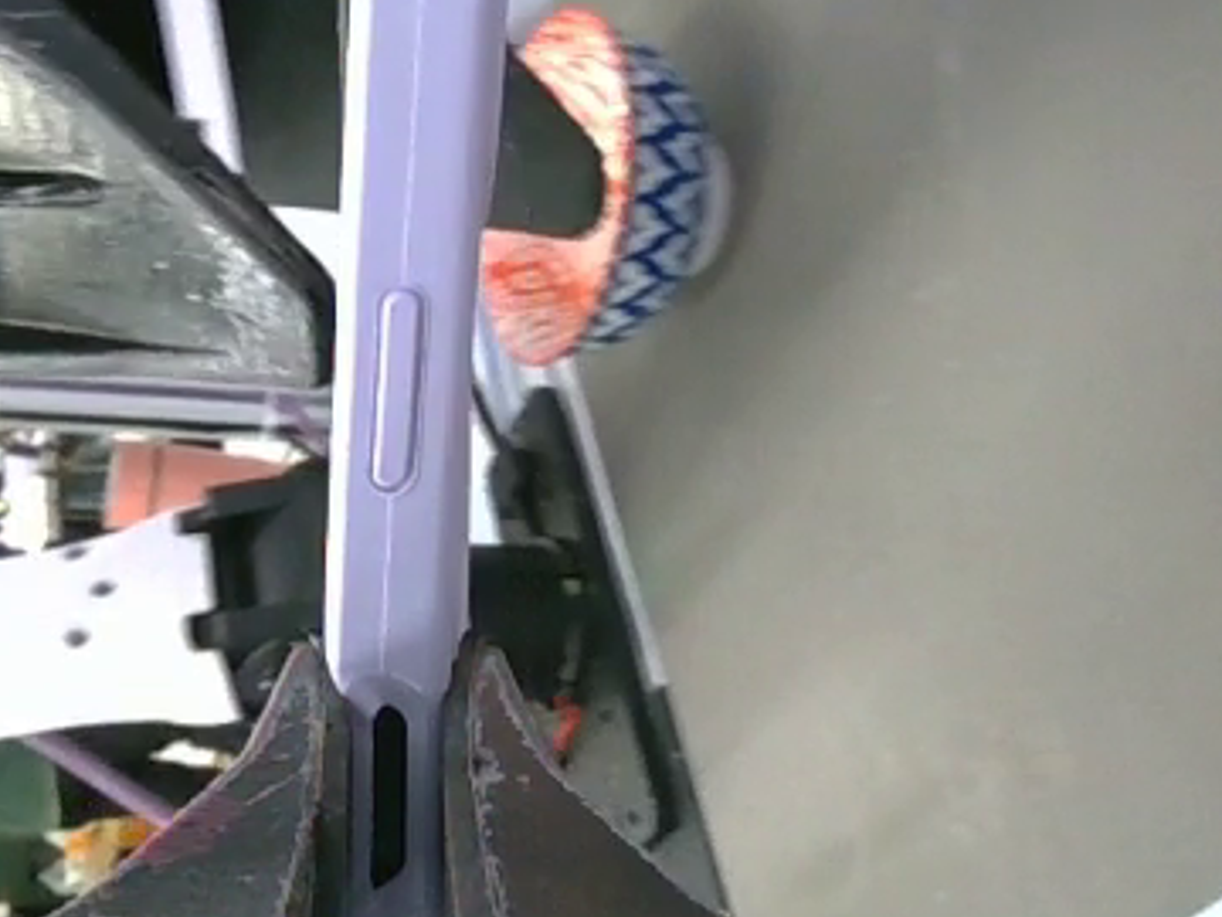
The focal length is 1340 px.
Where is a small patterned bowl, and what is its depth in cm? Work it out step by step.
Pixel: (561, 293)
Opposite edges: (584, 348), (642, 44)
Apparent size = √((642 - 584)² + (348 - 44)²) = 309 px
True size ≈ 9.5 cm
Depth = focal length × true size / apparent size = 1340 × 9.5 / 309 = 41.2 cm
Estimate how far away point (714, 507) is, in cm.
45.0
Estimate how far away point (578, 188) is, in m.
0.206
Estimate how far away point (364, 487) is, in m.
0.120
